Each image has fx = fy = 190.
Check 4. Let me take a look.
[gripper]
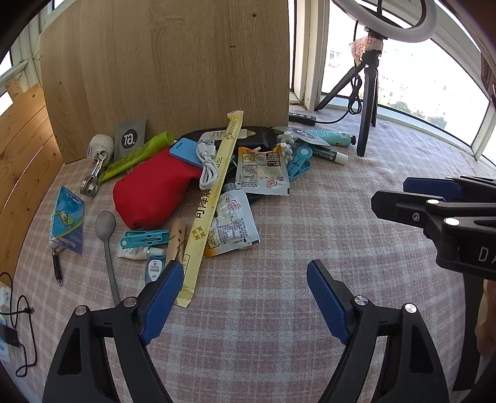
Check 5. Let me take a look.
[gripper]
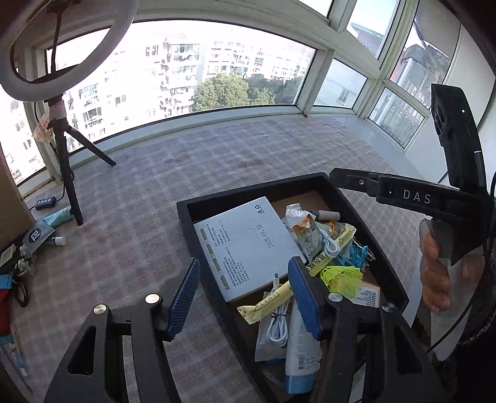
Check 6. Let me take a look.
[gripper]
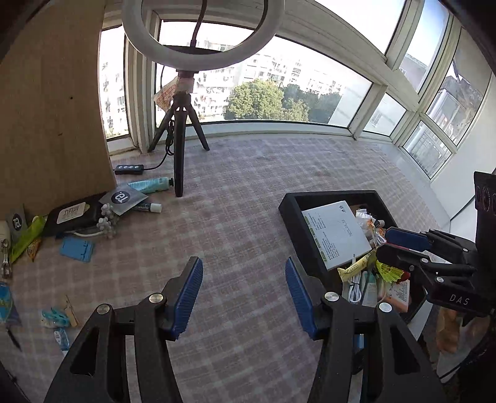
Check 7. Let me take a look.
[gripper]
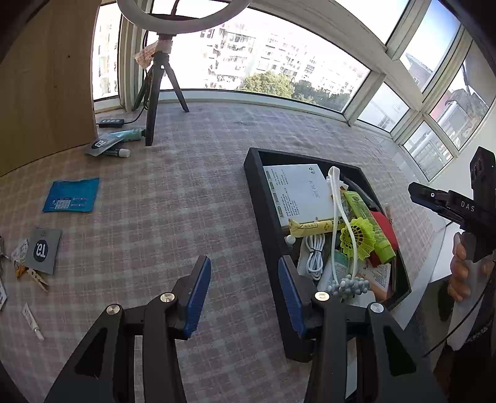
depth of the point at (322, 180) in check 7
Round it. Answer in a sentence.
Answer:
Measured from the camera, the point at (322, 180) in check 7 is 33 centimetres away.
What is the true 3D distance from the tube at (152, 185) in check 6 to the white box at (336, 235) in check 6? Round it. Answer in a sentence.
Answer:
The tube at (152, 185) in check 6 and the white box at (336, 235) in check 6 are 36 centimetres apart.
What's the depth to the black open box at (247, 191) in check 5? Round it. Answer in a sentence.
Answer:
Measured from the camera, the black open box at (247, 191) in check 5 is 32 centimetres away.
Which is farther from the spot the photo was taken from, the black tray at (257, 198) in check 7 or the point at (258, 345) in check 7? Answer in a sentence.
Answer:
Of the black tray at (257, 198) in check 7 and the point at (258, 345) in check 7, the more remote from the camera is the black tray at (257, 198) in check 7.
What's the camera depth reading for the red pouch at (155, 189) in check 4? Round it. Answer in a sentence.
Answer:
The red pouch at (155, 189) in check 4 lies at roughly 18 centimetres from the camera.
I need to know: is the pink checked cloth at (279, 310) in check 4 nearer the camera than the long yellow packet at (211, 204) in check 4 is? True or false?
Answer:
true
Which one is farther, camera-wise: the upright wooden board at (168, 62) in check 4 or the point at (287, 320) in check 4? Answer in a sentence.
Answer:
Given the upright wooden board at (168, 62) in check 4 and the point at (287, 320) in check 4, the farther one from the lens is the upright wooden board at (168, 62) in check 4.
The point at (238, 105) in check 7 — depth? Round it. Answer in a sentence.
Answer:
The photo places the point at (238, 105) in check 7 at a depth of 51 centimetres.
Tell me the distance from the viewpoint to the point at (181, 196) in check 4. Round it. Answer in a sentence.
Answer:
From the lens, the point at (181, 196) in check 4 is about 19 centimetres away.
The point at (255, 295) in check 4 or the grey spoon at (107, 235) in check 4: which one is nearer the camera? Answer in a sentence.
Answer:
Between the point at (255, 295) in check 4 and the grey spoon at (107, 235) in check 4, the one that comes first in depth is the point at (255, 295) in check 4.
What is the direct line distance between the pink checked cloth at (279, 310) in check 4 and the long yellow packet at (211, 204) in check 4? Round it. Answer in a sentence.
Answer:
The distance from the pink checked cloth at (279, 310) in check 4 to the long yellow packet at (211, 204) in check 4 is 12 centimetres.
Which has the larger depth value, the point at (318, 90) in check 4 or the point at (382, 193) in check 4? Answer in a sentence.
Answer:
Between the point at (382, 193) in check 4 and the point at (318, 90) in check 4, the one that lies farther from the camera is the point at (318, 90) in check 4.
